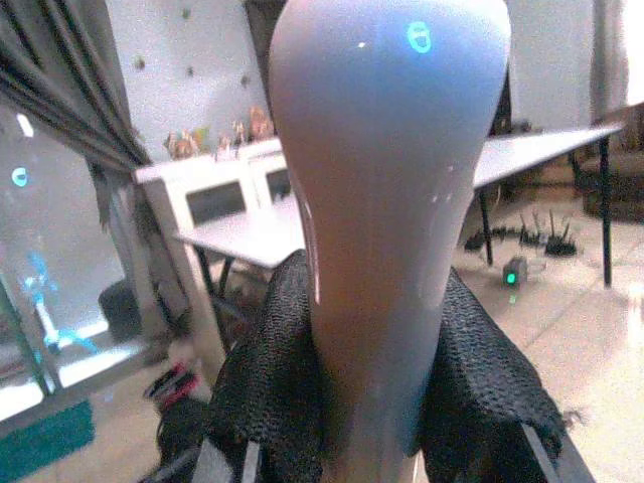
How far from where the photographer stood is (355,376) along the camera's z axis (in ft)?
0.198

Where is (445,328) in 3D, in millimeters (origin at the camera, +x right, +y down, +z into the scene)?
(19, 13, 64)

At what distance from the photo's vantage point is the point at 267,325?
0.218 feet

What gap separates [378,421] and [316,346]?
0.051ft

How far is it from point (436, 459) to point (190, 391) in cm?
104.4

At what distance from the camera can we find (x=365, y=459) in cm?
7.0

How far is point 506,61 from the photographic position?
0.064 m

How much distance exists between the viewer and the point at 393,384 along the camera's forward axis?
6.1 centimetres

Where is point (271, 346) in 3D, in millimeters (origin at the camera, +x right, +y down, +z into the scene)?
(-8, 16, 63)

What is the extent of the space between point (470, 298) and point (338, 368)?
1.26 inches

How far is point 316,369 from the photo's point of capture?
0.064 meters

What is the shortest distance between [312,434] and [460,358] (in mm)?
24

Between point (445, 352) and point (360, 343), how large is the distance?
0.045 ft

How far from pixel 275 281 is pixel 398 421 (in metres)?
0.032

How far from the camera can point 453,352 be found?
6.1cm

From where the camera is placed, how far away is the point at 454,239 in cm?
5.8

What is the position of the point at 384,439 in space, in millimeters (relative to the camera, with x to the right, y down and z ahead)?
(10, 32, 67)

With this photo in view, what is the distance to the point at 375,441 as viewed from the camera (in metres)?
0.067
